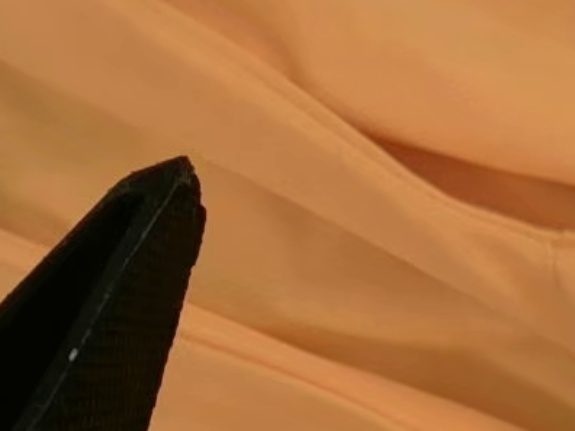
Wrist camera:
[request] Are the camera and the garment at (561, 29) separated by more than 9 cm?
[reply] yes
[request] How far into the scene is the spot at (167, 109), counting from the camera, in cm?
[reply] 21.8 cm
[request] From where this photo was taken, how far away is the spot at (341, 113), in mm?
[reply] 197 mm
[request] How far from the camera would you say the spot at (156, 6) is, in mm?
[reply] 213 mm
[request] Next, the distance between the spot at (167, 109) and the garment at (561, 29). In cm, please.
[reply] 9.0 cm
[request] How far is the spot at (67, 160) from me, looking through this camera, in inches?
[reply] 10.0 in
